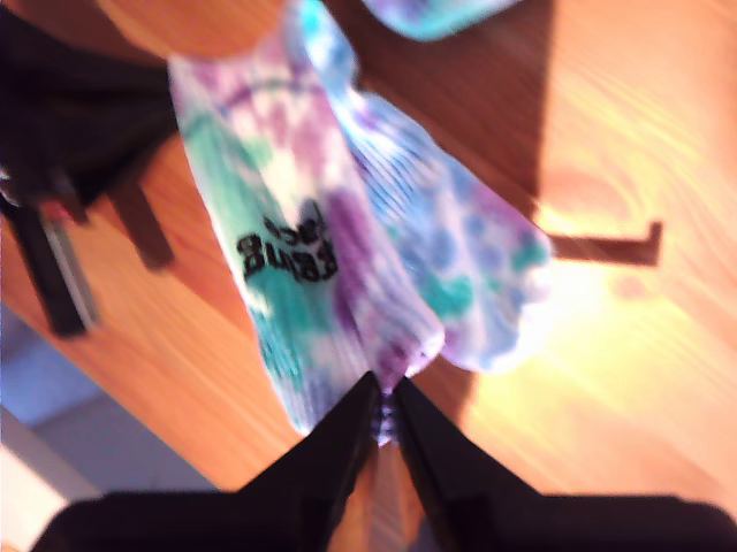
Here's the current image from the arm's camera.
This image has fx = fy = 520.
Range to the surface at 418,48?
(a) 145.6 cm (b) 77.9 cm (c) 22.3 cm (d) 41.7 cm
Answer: c
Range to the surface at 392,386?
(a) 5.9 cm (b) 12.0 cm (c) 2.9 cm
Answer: b
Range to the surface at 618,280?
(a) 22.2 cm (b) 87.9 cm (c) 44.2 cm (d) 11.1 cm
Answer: a
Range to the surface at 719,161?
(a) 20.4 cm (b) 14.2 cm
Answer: a
